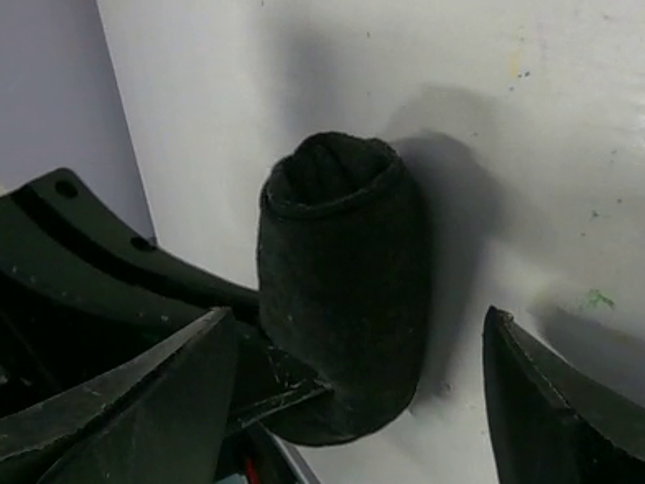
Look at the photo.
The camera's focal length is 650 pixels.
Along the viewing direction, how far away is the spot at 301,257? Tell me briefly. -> The camera is separated from the spot at 301,257 by 160 millimetres.
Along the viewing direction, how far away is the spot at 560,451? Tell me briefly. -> The camera is separated from the spot at 560,451 by 79 millimetres.
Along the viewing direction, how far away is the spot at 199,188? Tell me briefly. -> The camera is separated from the spot at 199,188 by 433 millimetres.
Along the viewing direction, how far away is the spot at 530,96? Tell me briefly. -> The camera is separated from the spot at 530,96 by 125 millimetres.
